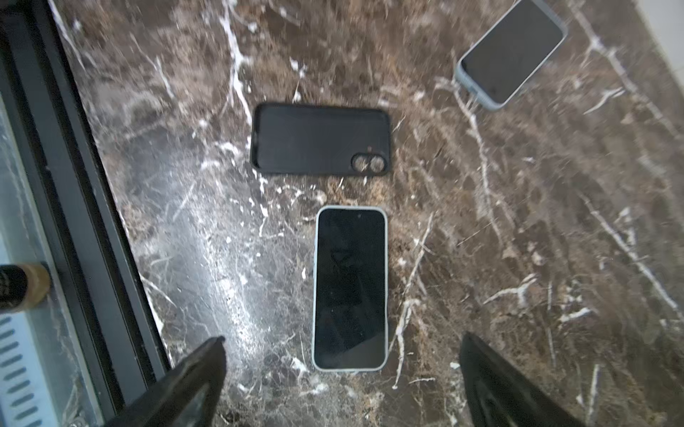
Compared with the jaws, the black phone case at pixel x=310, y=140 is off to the left.
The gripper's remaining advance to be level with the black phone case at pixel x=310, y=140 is 20.4 centimetres.
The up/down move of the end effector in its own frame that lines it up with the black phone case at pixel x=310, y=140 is 3.6 centimetres up.
